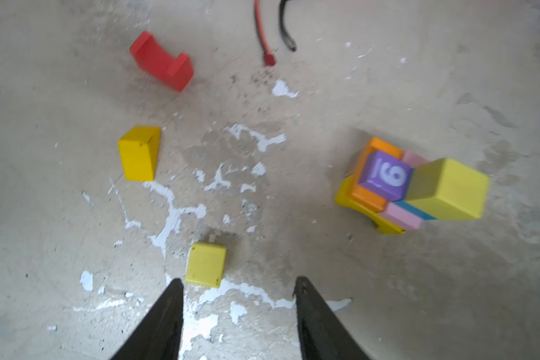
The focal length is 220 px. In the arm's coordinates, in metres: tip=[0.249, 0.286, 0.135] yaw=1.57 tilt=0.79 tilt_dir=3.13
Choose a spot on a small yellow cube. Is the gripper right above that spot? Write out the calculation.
Small yellow cube: at (206, 264)
Spot straight below the gripper: (235, 264)
Error right in the picture ≈ -0.024 m
Error up in the picture ≈ 0.002 m
Picture right, in the arm's axes = (cos(yaw), sin(yaw)) = (cos(1.57), sin(1.57)) = (0.001, 1.000)
Picture up, in the arm's axes = (-sin(yaw), cos(yaw)) = (-1.000, 0.001)
Move = error right * picture right + error up * picture up = -0.024 * (0.001, 1.000) + 0.002 * (-1.000, 0.001) = (-0.002, -0.024) m
New position = tip + move = (0.249, 0.286) + (-0.002, -0.024) = (0.247, 0.262) m
Length of the move = sqrt((-0.002)^2 + (-0.024)^2) = 0.024 m
Lined up (within 0.02 m)? 0.024 >= 0.02, so no
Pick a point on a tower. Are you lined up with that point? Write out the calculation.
Tower: at (402, 187)
Spot straight below the gripper: (235, 264)
Error right in the picture ≈ 0.133 m
Error up in the picture ≈ 0.056 m
Picture right, in the arm's axes = (cos(yaw), sin(yaw)) = (cos(1.57), sin(1.57)) = (0.001, 1.000)
Picture up, in the arm's axes = (-sin(yaw), cos(yaw)) = (-1.000, 0.001)
Move = error right * picture right + error up * picture up = 0.133 * (0.001, 1.000) + 0.056 * (-1.000, 0.001) = (-0.056, 0.133) m
New position = tip + move = (0.249, 0.286) + (-0.056, 0.133) = (0.193, 0.419) m
Length of the move = sqrt((-0.056)^2 + 0.133^2) = 0.144 m
Lined up (within 0.02 m)? 0.144 >= 0.02, so no
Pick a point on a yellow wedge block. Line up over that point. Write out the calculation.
Yellow wedge block: at (139, 153)
Spot straight below the gripper: (235, 264)
Error right in the picture ≈ -0.093 m
Error up in the picture ≈ 0.096 m
Picture right, in the arm's axes = (cos(yaw), sin(yaw)) = (cos(1.57), sin(1.57)) = (0.001, 1.000)
Picture up, in the arm's axes = (-sin(yaw), cos(yaw)) = (-1.000, 0.001)
Move = error right * picture right + error up * picture up = -0.093 * (0.001, 1.000) + 0.096 * (-1.000, 0.001) = (-0.096, -0.093) m
New position = tip + move = (0.249, 0.286) + (-0.096, -0.093) = (0.153, 0.193) m
Length of the move = sqrt((-0.096)^2 + (-0.093)^2) = 0.134 m
Lined up before the move (within 0.02 m)? 0.134 >= 0.02, so no
